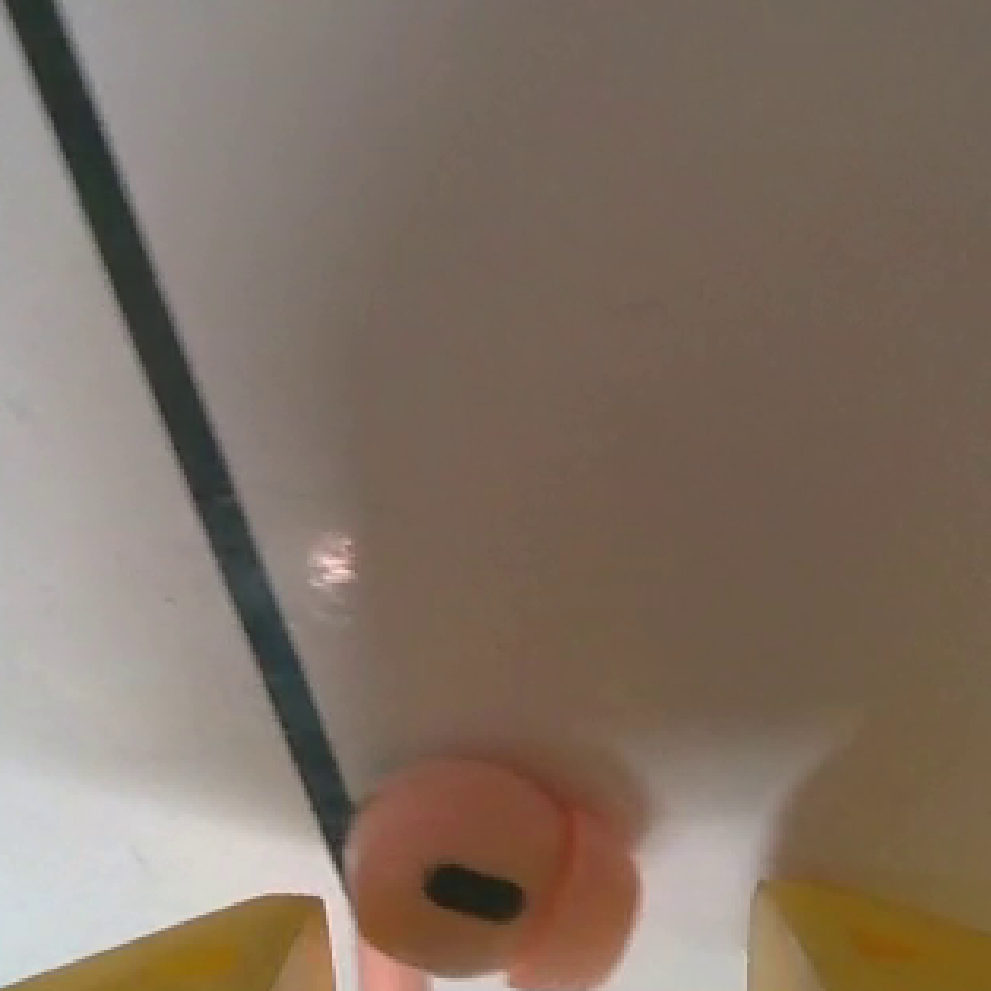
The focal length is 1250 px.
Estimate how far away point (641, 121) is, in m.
0.071
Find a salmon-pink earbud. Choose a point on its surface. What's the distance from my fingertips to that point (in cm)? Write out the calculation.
Where the fingertips would meet: pixel (536, 955), depth ~ 9.3 cm
Salmon-pink earbud: pixel (479, 875), depth ~ 8.8 cm
Ahead = object depth - fingertip depth = 8.8 - 9.3 = -0.5 cm
Right of the fingertips ~ -0.4 cm
Down from the fingertips ~ -0.7 cm
Distance = sqrt(ahead**2 + right**2 + down**2) = sqrt((-0.5)**2 + (-0.4)**2 + (-0.7)**2) = 0.9 cm
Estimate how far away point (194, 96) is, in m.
0.077
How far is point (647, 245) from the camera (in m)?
0.074
